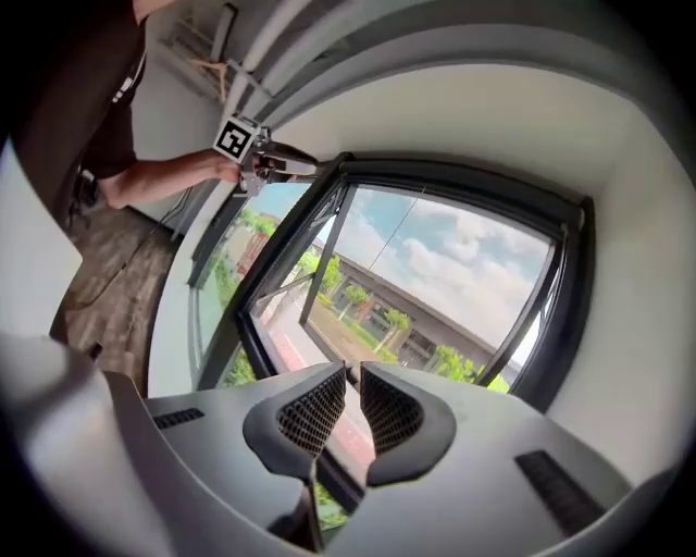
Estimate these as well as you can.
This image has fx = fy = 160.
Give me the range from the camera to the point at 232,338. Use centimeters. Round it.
68 centimeters
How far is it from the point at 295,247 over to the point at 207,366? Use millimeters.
812 millimeters
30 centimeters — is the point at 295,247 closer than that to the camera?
no
